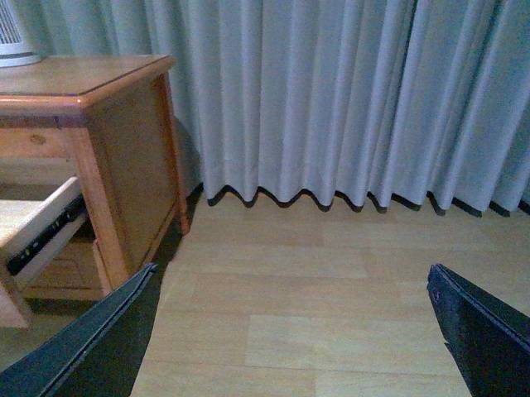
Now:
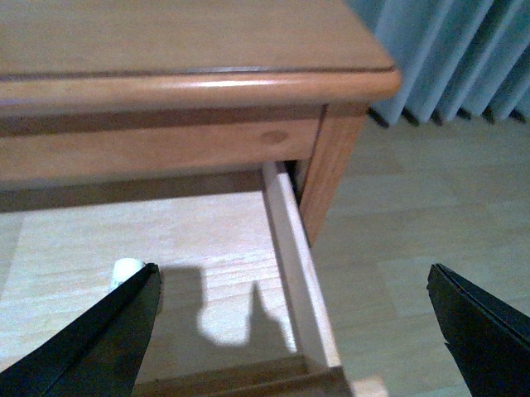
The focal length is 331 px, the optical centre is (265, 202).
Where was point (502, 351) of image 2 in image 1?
on the gripper
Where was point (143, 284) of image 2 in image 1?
on the gripper
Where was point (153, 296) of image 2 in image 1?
on the gripper
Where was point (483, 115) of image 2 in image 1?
out of view
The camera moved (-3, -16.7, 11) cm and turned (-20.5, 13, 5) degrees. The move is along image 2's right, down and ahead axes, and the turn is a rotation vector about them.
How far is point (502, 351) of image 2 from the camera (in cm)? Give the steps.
In image 1: it moves with the camera, so can't triangulate
Depth by eye ~ 7.4 cm
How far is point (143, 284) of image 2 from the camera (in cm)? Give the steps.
In image 1: it moves with the camera, so can't triangulate
Depth by eye ~ 8.8 cm
